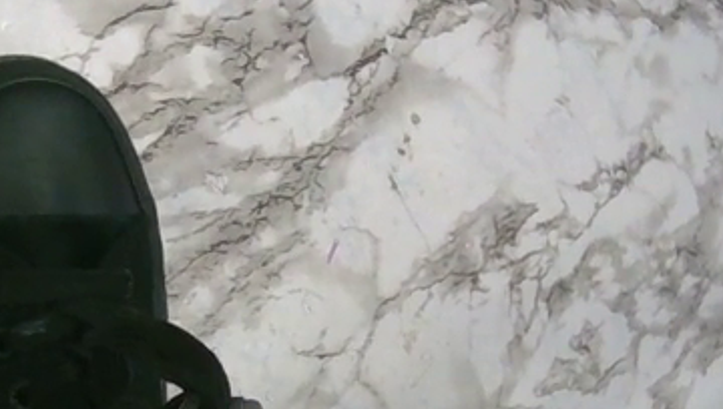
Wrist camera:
Weighing pixel (x=95, y=291) against pixel (x=420, y=143) for camera distance, the nearer is pixel (x=95, y=291).
In the real scene, pixel (x=420, y=143) and pixel (x=549, y=95) are separated by 11.2 centimetres, point to point.
In camera coordinates, pixel (x=386, y=169) has a depth of 41.1 centimetres.
In this image, the depth of pixel (x=334, y=345) is roughly 37.7 centimetres.
